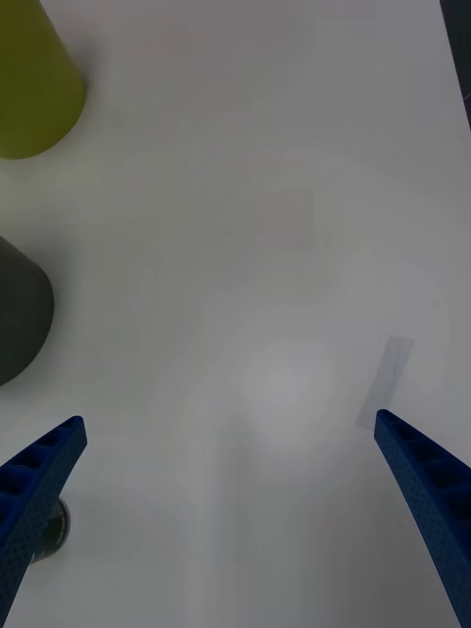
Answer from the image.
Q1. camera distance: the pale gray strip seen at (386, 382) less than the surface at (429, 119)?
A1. Yes

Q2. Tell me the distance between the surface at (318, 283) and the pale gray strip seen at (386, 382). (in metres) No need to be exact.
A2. Around 0.10m.

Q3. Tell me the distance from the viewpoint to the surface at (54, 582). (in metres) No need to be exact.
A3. Approximately 0.33m.

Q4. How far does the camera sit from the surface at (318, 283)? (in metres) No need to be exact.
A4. It's 0.35m away.

